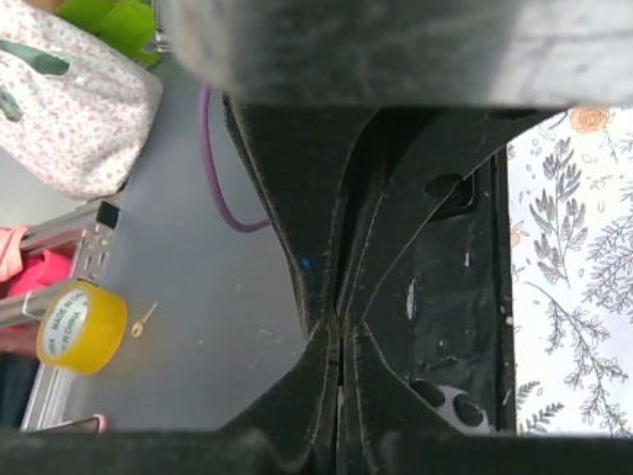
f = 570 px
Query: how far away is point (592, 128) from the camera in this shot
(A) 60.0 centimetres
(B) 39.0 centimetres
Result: B
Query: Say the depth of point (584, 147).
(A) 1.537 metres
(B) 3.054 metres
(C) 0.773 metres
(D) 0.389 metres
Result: D
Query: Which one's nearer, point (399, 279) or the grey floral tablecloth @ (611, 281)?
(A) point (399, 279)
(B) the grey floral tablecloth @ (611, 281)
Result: B
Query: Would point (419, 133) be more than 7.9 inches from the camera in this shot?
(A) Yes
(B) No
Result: B
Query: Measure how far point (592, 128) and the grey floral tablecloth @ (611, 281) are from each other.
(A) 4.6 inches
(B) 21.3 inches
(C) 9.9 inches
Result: A
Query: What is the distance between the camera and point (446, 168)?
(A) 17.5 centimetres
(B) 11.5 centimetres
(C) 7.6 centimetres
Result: B
